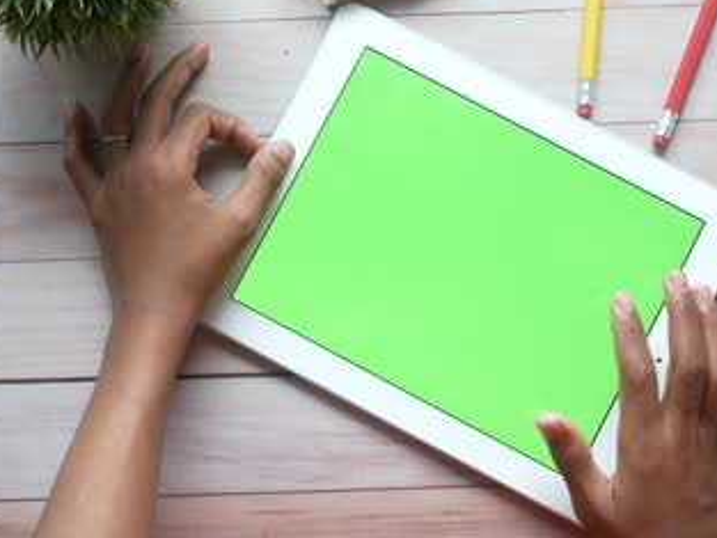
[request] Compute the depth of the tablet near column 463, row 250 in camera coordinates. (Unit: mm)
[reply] The camera is 760 mm from the tablet near column 463, row 250.
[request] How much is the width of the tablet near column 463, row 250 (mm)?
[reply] Close to 186 mm.
